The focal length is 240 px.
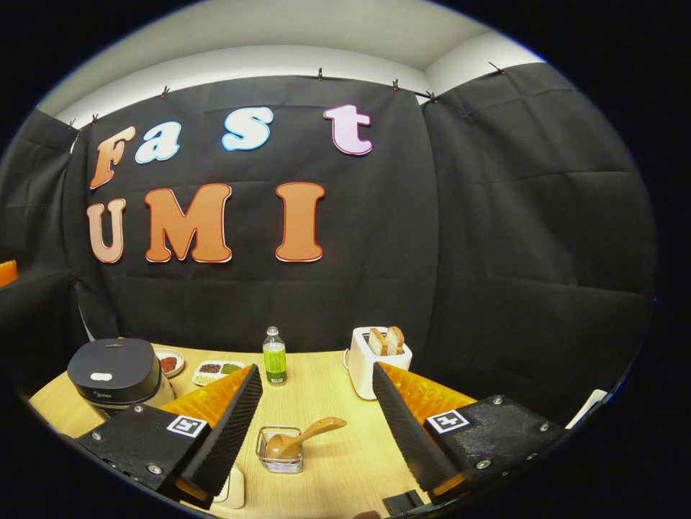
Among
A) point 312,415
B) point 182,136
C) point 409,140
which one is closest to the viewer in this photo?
point 312,415

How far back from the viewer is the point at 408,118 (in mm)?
815

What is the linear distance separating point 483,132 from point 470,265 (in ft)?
1.910

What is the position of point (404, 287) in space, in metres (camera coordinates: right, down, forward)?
(0.229, 0.118, 0.857)

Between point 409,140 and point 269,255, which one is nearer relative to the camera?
point 269,255

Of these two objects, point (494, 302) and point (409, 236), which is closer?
point (494, 302)

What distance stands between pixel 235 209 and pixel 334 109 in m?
0.579

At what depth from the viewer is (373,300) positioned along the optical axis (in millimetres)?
834

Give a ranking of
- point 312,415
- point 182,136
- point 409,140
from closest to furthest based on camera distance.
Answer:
1. point 312,415
2. point 182,136
3. point 409,140

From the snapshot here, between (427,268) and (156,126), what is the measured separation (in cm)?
131.5

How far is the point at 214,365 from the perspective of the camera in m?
0.556

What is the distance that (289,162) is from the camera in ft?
2.325

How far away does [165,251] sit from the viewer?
2.101 ft

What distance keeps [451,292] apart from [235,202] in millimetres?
850

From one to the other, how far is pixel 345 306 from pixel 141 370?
67.8 cm

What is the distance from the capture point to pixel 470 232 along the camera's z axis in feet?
2.420

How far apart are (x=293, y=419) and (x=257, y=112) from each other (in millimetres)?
1079

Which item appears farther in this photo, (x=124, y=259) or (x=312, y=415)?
(x=124, y=259)

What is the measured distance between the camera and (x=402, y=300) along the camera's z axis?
2.823 feet

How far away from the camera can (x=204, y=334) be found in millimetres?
705

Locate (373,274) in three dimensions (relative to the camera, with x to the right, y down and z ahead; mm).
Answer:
(103, 63, 823)

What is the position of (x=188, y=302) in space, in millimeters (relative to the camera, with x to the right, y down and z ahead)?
(-562, 177, 681)

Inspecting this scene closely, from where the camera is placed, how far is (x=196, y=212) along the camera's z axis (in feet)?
2.139
